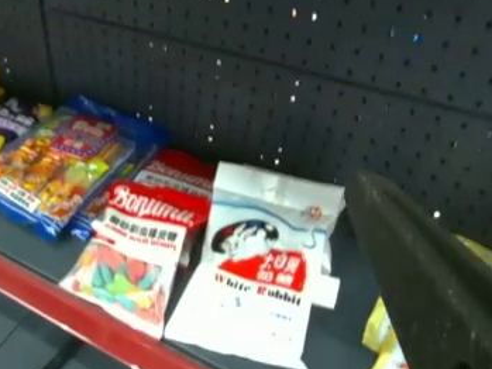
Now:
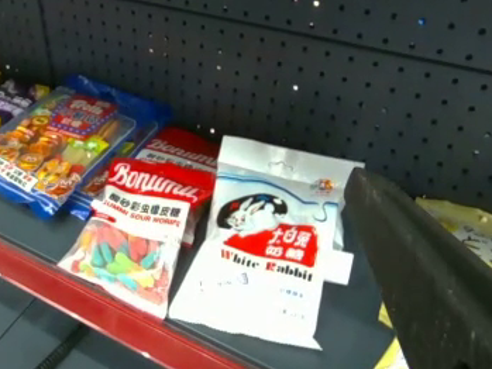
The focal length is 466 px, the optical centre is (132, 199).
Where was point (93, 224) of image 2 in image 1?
[94, 245]
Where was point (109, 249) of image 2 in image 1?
[108, 270]
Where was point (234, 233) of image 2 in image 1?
[228, 257]
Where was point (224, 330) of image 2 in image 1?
[217, 351]
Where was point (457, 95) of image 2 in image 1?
[439, 131]
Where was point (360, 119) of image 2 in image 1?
[349, 148]
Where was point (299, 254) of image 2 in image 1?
[289, 279]
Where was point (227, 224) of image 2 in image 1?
[221, 249]
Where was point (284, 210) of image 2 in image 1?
[275, 236]
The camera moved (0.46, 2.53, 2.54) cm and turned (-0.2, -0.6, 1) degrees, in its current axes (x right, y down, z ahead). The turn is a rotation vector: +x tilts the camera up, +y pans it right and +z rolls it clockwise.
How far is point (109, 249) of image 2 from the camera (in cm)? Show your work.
In image 1: (108, 270)
Lens distortion: small
Without the rotation = (108, 270) rotated by (0.2, 0.6, -1) degrees = (114, 269)
Disparity in y = 269 − 249 = 20 px
Pixels from centre = 269 − 199 = 70 px
Depth = (focal length × move down − pixels from centre × move ahead) / disparity = (466 × 2.53 − 70 × 2.54) / 20 = (1178.98 − 177.8) / 20 = 1001.18 / 20 = 50.1 cm
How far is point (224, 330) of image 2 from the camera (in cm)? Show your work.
In image 1: (217, 351)
Lens distortion: small
Without the rotation = (217, 351) rotated by (0.2, 0.6, -1) degrees = (225, 348)
Disparity in y = 348 − 330 = 18 px
Pixels from centre = 348 − 199 = 149 px
Depth = (focal length × move down − pixels from centre × move ahead) / disparity = (466 × 2.53 − 149 × 2.54) / 18 = (1178.98 − 378.46) / 18 = 800.52 / 18 = 44.5 cm
